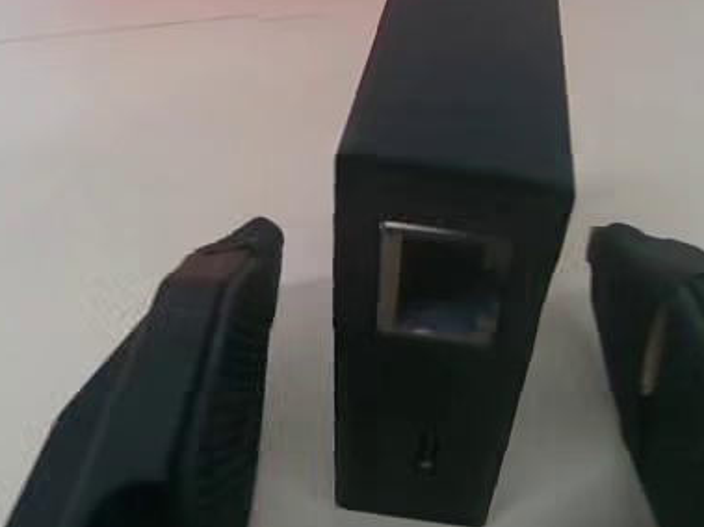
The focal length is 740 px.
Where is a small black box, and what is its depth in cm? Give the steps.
Position in the image: (454, 160)
Endpoints: (334, 220), (559, 248)
Span in pixels = √((559 − 334)² + (248 − 220)²) = 227 px
Actual span ≈ 2.2 cm
Depth = focal length × actual span ÷ span in pixels = 740 × 2.2 ÷ 227 = 7.2 cm
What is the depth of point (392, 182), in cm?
7.0
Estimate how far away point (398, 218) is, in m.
0.071
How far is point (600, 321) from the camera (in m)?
0.098
